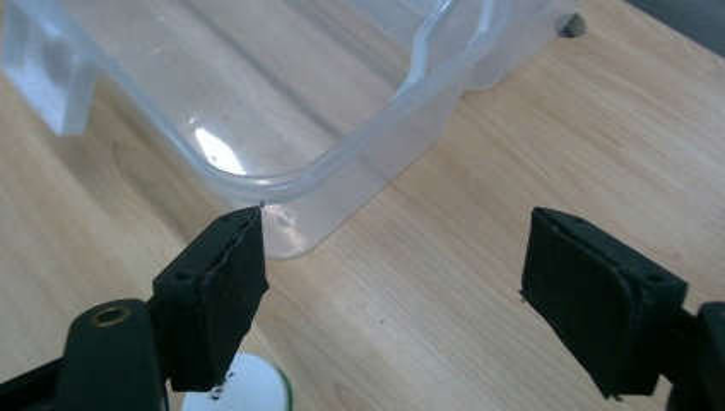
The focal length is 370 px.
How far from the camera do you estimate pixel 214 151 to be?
0.845 ft

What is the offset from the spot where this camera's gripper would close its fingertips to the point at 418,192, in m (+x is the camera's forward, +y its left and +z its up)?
(0.148, -0.030, 0.015)

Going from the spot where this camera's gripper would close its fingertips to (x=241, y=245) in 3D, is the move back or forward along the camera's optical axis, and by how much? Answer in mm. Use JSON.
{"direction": "back", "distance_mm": 31}

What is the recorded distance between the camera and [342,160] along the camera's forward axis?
155 millimetres

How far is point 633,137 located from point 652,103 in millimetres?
51

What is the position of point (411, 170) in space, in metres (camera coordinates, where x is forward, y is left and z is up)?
(0.268, -0.036, 0.025)

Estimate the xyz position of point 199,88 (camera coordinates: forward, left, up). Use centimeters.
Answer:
(28.0, 12.3, 8.8)

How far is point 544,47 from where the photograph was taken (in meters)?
0.347

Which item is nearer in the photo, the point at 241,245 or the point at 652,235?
the point at 241,245

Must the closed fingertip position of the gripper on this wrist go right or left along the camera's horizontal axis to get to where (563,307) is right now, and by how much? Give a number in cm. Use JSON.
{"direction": "right", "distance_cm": 3.6}

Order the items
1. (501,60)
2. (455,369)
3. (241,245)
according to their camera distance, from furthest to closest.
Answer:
1. (501,60)
2. (455,369)
3. (241,245)

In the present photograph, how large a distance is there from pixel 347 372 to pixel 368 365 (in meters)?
0.012

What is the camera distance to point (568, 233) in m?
0.081

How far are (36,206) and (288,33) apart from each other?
0.723 feet

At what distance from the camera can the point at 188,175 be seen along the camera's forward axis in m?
0.247

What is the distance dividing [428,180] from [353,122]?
0.072 m

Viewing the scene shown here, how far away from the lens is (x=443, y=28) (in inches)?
6.91

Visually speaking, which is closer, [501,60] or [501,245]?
[501,245]

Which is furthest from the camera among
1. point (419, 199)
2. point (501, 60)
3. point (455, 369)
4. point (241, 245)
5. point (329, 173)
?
point (501, 60)

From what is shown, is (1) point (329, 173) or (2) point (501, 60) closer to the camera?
(1) point (329, 173)

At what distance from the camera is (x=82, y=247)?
0.219 metres

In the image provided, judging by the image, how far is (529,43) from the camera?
0.317 metres

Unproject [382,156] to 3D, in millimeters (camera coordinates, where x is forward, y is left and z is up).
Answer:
(223, -12, 29)

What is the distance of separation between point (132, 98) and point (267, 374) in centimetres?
13.0

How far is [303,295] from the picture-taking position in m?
0.220

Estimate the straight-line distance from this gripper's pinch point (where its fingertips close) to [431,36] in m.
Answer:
0.106

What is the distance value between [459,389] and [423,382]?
0.067 ft
